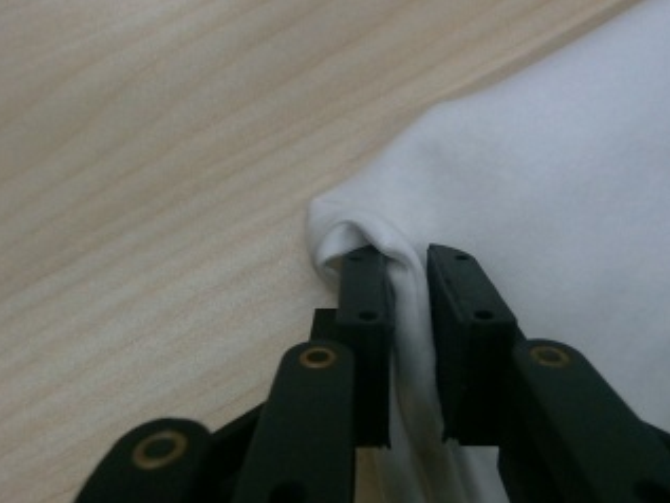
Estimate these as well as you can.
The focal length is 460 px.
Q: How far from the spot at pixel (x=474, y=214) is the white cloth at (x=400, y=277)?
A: 2.4 cm.
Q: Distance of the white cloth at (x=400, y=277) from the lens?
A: 9.3 cm.
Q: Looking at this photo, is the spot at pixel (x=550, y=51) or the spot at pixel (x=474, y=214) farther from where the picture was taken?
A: The spot at pixel (x=550, y=51).
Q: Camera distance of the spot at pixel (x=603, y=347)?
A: 9.3 cm.
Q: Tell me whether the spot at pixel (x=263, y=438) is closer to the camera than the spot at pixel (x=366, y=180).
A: Yes.
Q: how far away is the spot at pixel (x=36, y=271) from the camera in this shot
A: 11.8 cm.
